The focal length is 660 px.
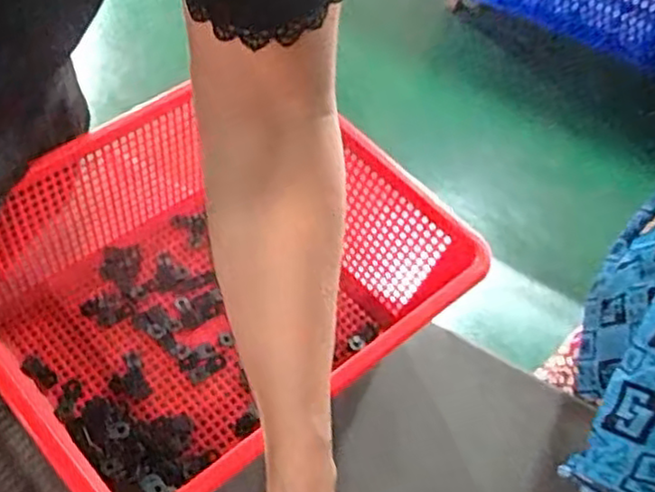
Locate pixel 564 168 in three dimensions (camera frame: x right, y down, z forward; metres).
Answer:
(0.632, -0.191, 2.082)

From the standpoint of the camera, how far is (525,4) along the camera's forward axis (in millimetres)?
2105

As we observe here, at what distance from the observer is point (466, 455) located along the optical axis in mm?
608

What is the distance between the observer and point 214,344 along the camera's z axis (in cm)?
60.5

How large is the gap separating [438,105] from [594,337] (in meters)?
1.523

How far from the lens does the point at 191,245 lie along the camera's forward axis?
0.665 meters

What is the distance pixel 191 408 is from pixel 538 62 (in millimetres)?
1820

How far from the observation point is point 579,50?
2.121 m

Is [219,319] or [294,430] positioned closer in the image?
[294,430]

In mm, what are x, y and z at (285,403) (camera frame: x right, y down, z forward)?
(-24, 85, 346)

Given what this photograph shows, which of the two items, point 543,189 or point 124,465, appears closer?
point 124,465

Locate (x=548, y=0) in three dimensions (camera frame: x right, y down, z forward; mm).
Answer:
(562, -635, 2083)

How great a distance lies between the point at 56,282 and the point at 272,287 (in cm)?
35.6

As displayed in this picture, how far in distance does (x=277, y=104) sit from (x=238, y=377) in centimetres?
33.7

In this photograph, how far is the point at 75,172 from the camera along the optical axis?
0.670m

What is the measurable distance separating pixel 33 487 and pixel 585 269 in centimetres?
173.6

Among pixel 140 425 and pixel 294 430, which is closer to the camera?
pixel 294 430

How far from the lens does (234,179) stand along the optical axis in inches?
13.44

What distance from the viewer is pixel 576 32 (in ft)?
6.890

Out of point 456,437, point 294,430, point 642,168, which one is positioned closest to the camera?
point 294,430

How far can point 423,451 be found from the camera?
60.5cm

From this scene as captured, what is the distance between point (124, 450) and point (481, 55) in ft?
6.089

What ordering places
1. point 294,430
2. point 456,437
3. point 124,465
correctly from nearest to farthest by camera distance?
1. point 294,430
2. point 124,465
3. point 456,437
